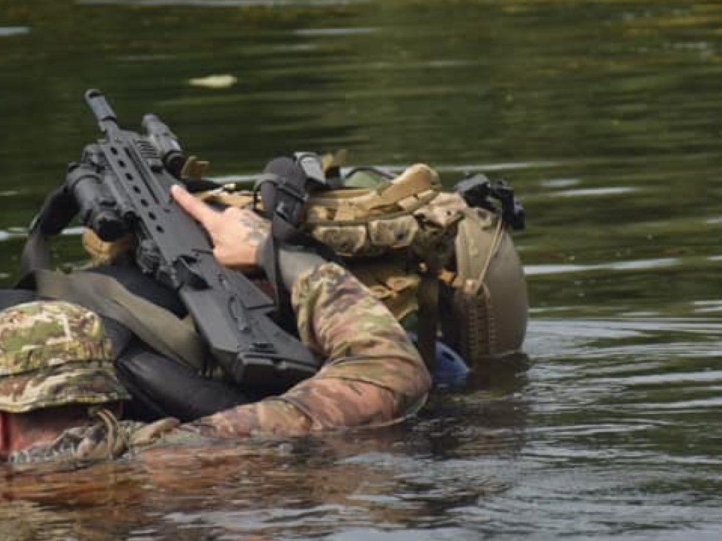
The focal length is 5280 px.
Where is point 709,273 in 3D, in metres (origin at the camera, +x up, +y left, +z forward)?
(-0.01, -1.36, 20.62)

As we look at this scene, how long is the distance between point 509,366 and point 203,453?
2792 mm

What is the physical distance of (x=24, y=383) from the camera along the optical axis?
14857 millimetres

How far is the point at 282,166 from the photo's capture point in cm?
1620

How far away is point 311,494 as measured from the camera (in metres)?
14.3

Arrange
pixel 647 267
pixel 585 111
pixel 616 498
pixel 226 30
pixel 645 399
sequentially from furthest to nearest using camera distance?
pixel 226 30 → pixel 585 111 → pixel 647 267 → pixel 645 399 → pixel 616 498

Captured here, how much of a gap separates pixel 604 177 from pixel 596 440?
9.85m

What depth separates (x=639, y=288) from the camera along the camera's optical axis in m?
20.2

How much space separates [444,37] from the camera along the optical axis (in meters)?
35.6

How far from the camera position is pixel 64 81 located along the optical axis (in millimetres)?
33132

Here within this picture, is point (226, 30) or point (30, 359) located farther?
point (226, 30)

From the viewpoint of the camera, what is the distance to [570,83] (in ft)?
102

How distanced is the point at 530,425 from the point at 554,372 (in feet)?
5.36

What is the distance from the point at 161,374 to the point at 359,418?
2.31ft

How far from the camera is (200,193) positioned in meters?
17.4

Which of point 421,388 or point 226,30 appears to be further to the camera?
point 226,30

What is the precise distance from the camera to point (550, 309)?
19.8 m

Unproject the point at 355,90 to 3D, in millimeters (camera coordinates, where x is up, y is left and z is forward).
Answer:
(1060, 35, 31084)

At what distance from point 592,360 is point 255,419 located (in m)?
2.98

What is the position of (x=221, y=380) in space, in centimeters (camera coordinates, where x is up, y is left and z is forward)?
(-33, 42, 1590)

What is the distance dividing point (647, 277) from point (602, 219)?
2837 mm

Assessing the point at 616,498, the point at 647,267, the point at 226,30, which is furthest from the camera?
the point at 226,30
